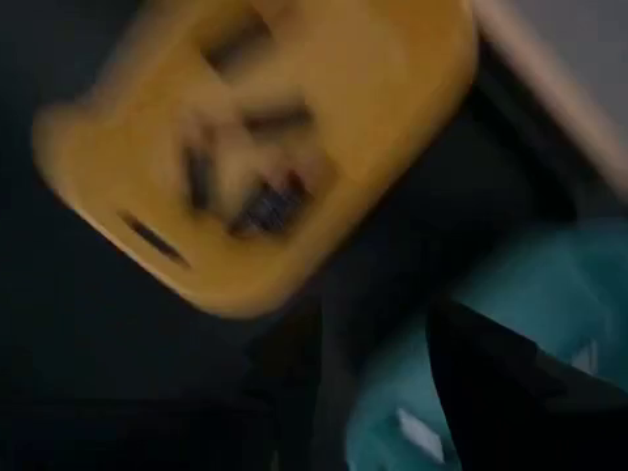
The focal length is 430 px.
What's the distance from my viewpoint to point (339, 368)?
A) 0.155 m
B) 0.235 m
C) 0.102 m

B

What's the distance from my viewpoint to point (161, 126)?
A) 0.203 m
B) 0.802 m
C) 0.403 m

A

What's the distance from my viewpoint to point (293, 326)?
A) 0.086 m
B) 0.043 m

A

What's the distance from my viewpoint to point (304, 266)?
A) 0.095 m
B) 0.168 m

B

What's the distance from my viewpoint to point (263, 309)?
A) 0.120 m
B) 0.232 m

B

